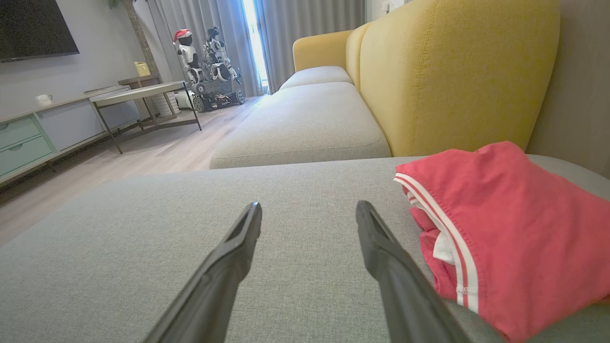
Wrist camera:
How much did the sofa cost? I can't tell the sofa's price from a photo.
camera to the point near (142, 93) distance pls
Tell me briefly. About 189.3 centimetres.
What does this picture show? It shows a gripper over a long grey and yellow sofa with a piece of red fabric with white stripes lying on the right.
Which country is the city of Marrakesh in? Morocco
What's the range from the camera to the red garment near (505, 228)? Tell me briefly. I'd estimate 19.7 centimetres.
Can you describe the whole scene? This is a living room seen from just above a sofa with grey seats and a yellow back, where a crumpled red cloth with white stripes lies near two dark gripper fingers. On the left are a table, a low cabinet and a dark screen on the wall. Robot-like machines stand at the far end in front of grey curtains.
